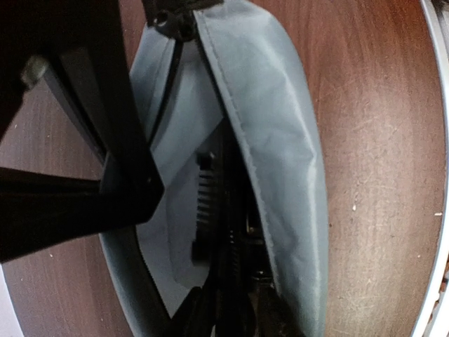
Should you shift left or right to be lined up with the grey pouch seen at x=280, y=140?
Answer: right
